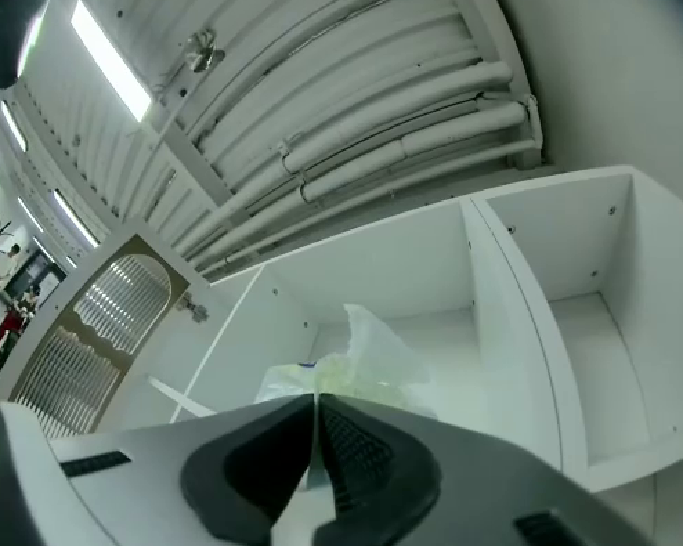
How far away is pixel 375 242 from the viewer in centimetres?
35.3

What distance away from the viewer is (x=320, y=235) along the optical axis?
1184 millimetres

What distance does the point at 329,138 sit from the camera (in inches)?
30.32

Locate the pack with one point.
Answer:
(358, 360)

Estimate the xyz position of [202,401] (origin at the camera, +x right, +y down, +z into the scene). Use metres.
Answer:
(-0.214, 0.198, 0.247)

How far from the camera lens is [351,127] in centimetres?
72.7

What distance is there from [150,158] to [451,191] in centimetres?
224.6

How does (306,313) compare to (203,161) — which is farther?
(203,161)

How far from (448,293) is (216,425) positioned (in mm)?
416

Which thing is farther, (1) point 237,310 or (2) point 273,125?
(2) point 273,125

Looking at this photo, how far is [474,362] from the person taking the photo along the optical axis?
12.61 inches

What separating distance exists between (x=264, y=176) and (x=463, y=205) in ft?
3.049

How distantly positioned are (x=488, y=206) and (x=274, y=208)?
100.6 cm

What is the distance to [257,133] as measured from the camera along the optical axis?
3.748ft

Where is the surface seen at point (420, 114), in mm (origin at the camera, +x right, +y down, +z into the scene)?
(416, -816, 924)

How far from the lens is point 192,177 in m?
1.175

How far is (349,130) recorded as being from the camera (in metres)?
0.735
